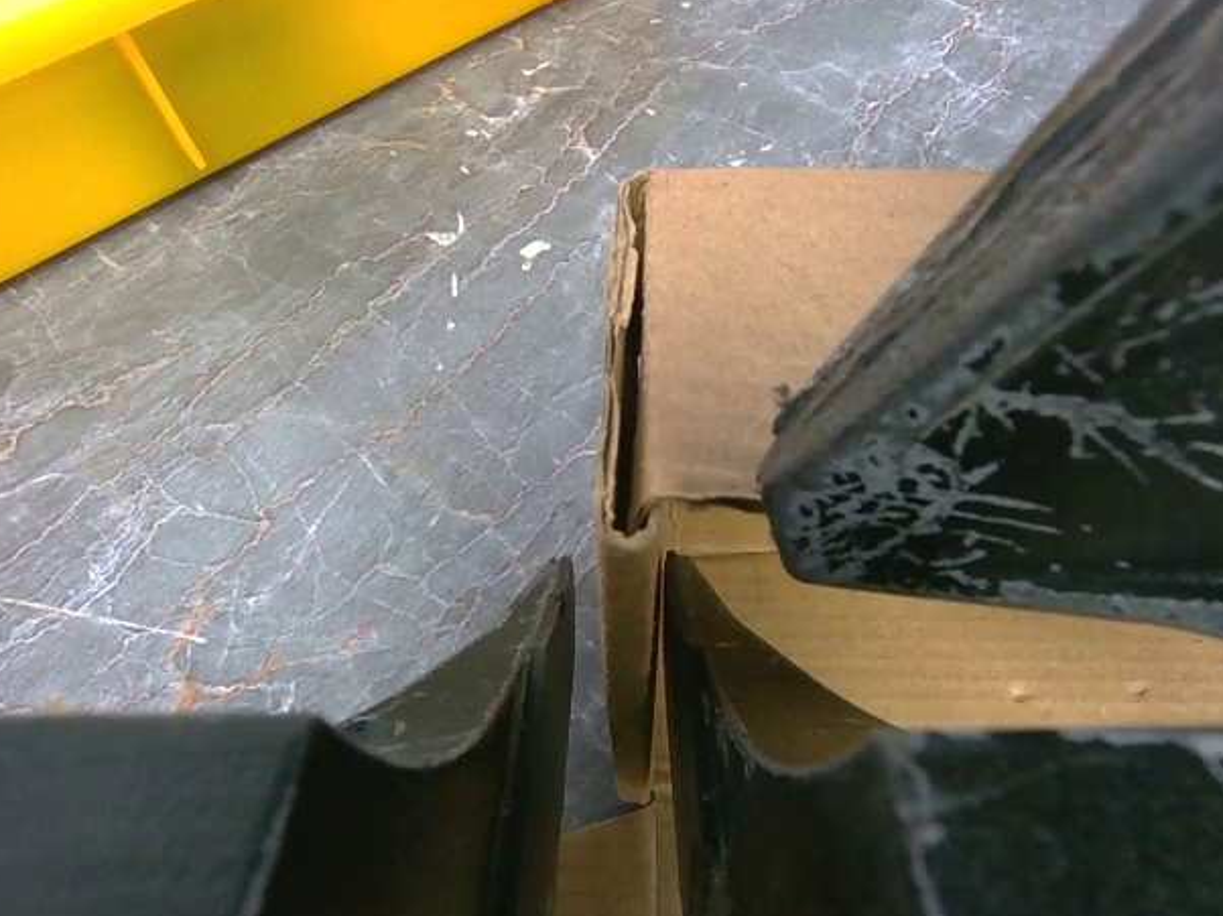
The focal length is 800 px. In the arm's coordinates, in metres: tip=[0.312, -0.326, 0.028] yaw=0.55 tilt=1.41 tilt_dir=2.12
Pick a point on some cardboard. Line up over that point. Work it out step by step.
Cardboard: pixel (746, 271)
Going straight down, the gripper lands at: (617, 581)
Gap right in the image ≈ 0.018 m
Gap up in the image ≈ 0.004 m
Image right, in the arm's axes = (cos(yaw), sin(yaw)) = (cos(0.55), sin(0.55)) = (0.853, 0.523)
Image up, in the arm's axes = (-sin(yaw), cos(yaw)) = (-0.523, 0.853)
Move = gap right × image right + gap up × image up = 0.018 × (0.853, 0.523) + 0.004 × (-0.523, 0.853) = (0.013, 0.013) m
Target = tip + move = (0.312, -0.326) + (0.013, 0.013) = (0.325, -0.313) m
Length of the move = √(0.013² + 0.013²) = 0.018 m
Already lined up (within 0.02 m)? 0.018 < 0.02, so yes
